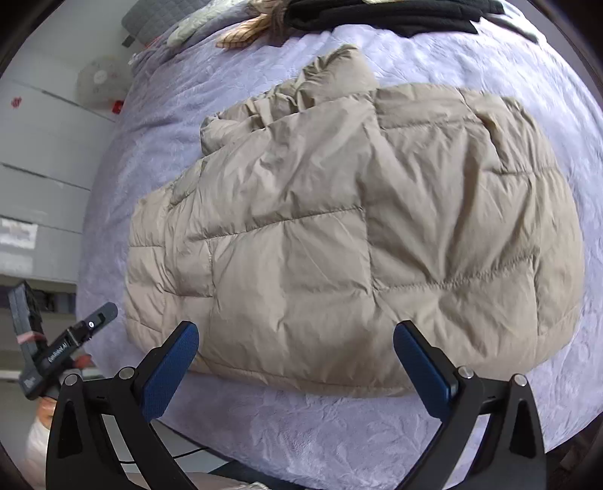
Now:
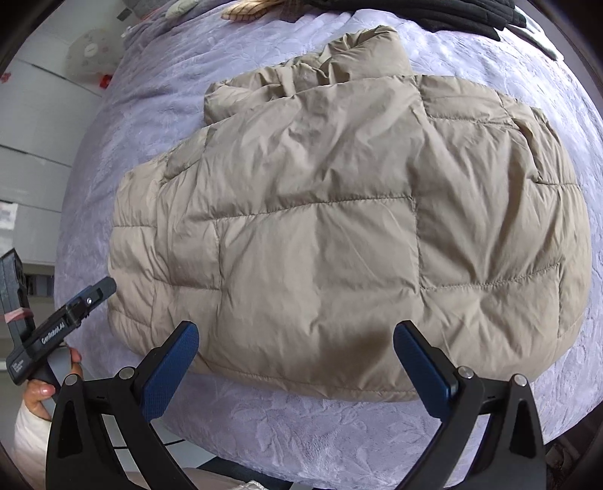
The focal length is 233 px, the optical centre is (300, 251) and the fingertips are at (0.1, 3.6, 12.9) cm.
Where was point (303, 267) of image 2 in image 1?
[271, 275]
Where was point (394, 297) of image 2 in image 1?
[347, 298]
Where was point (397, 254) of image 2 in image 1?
[348, 261]
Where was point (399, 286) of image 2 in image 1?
[352, 288]
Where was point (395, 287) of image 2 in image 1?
[348, 289]
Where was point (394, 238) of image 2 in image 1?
[344, 246]
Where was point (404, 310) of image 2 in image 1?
[355, 309]
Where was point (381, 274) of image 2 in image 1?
[334, 278]
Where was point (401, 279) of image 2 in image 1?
[352, 282]
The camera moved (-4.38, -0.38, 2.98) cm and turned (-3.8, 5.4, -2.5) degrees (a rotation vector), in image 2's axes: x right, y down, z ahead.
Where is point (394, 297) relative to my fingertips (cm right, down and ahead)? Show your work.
Same point in image 1: (347, 298)
Lens distortion: too large to triangulate
Depth by eye ≈ 12.1 cm
Right of the camera ≈ 5.3 cm
Down from the camera ≈ 2.5 cm
From the fingertips = (right, down, depth) - fingertips = (5.3, 2.5, 12.1) - (0.1, 3.6, 12.9) = (5.2, -1.1, -0.8) cm
Would closing now pinch that exact spot? no
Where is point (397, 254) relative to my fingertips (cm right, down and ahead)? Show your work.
Same point in image 1: (348, 261)
Lens distortion: too large to triangulate
Depth by eye ≈ 12.2 cm
Right of the camera ≈ 5.4 cm
Down from the camera ≈ 0.2 cm
From the fingertips = (right, down, depth) - fingertips = (5.4, 0.2, 12.2) - (0.1, 3.6, 12.9) = (5.3, -3.4, -0.7) cm
Would closing now pinch that exact spot? no
